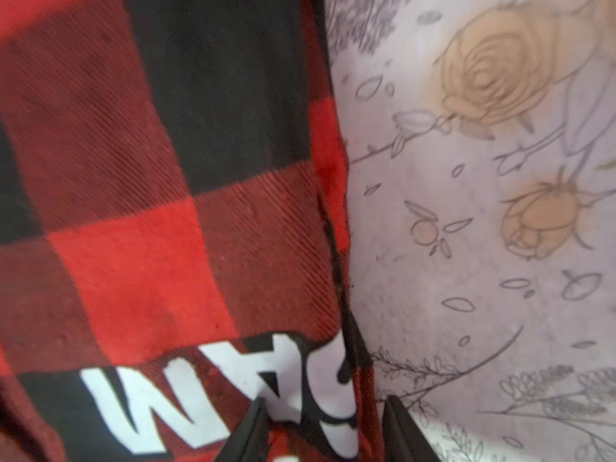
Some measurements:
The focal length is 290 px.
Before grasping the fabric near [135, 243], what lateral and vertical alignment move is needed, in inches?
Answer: left: 2.0 inches; up: 2.1 inches
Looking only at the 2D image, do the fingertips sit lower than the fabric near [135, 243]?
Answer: yes
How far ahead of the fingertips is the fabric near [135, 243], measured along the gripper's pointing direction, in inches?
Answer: roughly 0.4 inches
